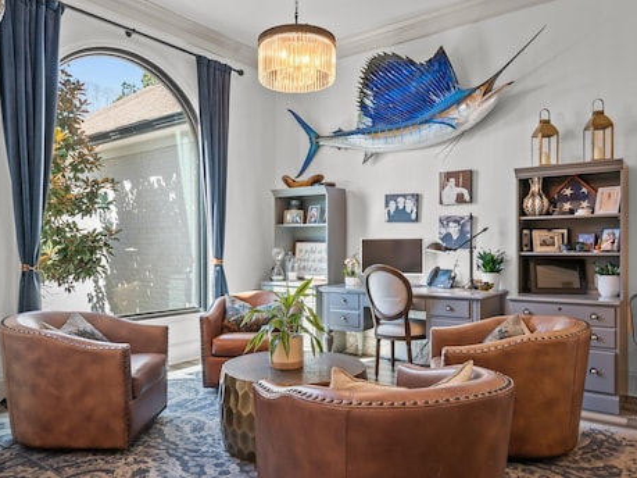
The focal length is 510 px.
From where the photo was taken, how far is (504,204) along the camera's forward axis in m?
4.58

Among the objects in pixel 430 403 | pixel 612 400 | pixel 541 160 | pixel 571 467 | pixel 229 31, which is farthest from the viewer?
pixel 229 31

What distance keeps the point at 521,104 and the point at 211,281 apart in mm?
3431

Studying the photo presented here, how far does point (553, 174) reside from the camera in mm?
4032

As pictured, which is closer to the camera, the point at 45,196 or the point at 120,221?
the point at 45,196

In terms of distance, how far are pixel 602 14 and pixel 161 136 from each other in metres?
4.13

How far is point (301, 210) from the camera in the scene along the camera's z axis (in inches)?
231

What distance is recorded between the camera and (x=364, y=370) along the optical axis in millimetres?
2932

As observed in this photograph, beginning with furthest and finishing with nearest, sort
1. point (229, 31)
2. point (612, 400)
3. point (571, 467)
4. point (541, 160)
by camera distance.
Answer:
point (229, 31) → point (541, 160) → point (612, 400) → point (571, 467)

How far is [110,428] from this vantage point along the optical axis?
9.26 ft

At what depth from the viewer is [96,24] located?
4.42 m

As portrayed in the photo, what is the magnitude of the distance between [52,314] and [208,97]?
2816 mm

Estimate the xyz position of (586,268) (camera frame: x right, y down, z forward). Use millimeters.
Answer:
(2183, 243, 4175)

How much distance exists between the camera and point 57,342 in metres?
2.78

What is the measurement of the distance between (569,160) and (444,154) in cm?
112

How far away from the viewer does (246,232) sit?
5.82 m

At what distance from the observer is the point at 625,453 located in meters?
2.85

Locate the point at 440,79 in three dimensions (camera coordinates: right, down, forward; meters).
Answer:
(1.16, -1.51, 4.87)

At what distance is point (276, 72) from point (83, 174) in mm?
2020

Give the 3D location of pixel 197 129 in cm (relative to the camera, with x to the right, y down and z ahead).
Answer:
(-126, -114, 534)

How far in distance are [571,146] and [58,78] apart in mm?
4248

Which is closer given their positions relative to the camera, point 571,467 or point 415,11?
point 571,467

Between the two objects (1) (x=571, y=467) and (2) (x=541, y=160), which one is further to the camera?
(2) (x=541, y=160)
